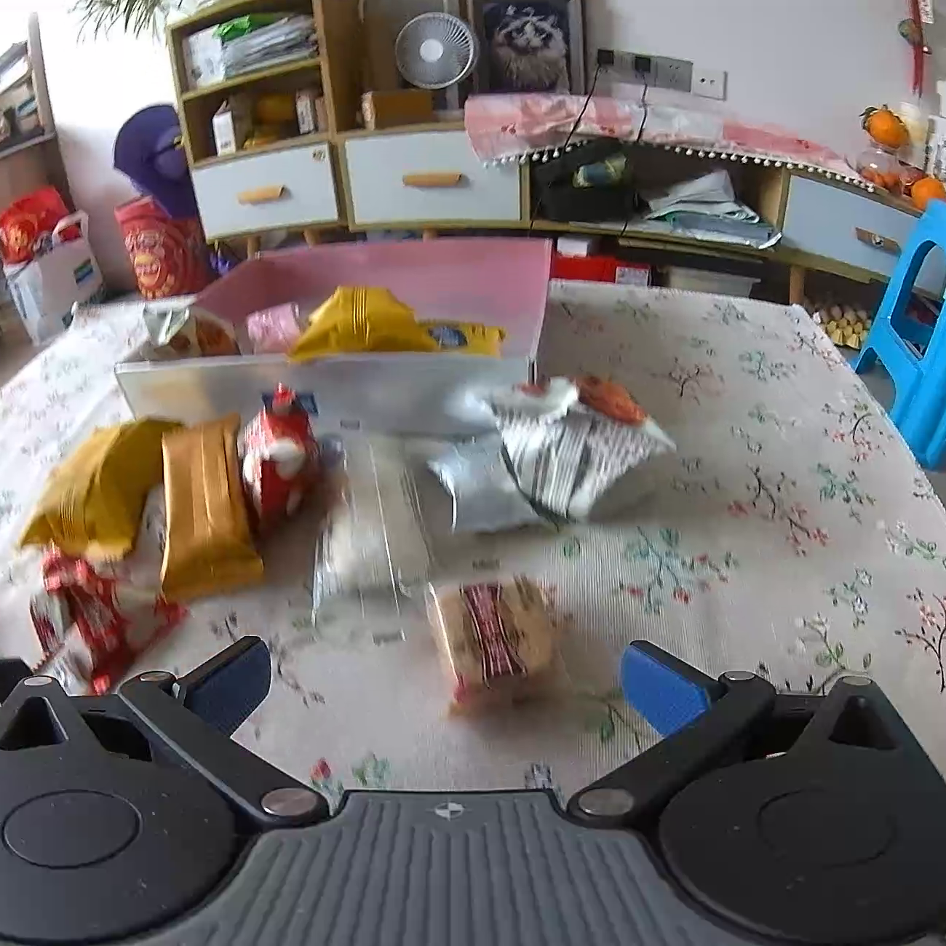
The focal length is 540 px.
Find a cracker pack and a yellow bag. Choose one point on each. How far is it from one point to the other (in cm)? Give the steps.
Cracker pack: pixel (492, 634), depth ≈ 16.6 cm
Yellow bag: pixel (100, 474), depth ≈ 21.9 cm
Gap in the image plane ≈ 18.9 cm
Depth gap = 21.9 − 16.6 = 5.3 cm
Straight-line distance = √(gap in the image plane² + depth gap²) = √(18.9² + 5.3²) = 19.6 cm
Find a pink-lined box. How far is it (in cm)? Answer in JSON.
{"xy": [341, 393], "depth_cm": 26.1}
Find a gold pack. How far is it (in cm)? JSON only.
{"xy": [204, 503], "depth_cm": 20.6}
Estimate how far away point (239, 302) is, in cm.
39.9
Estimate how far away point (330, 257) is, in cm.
40.6
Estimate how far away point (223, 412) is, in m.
0.287
